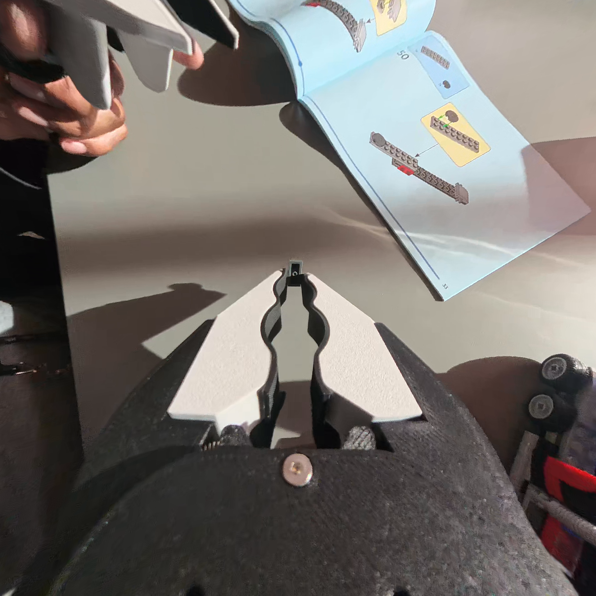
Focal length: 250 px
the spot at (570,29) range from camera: 20.9 cm.
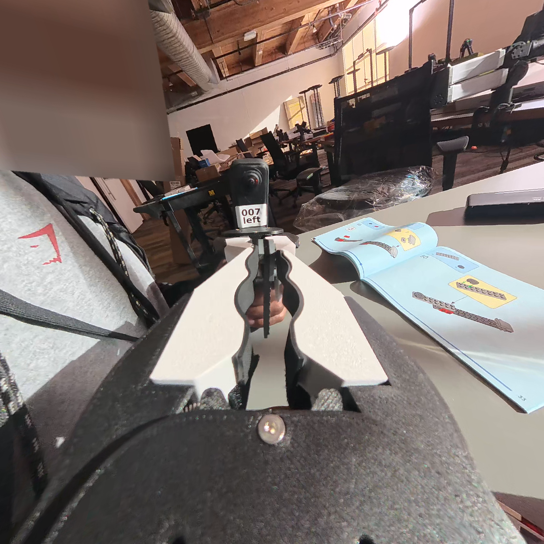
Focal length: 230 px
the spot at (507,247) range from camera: 29.6 cm.
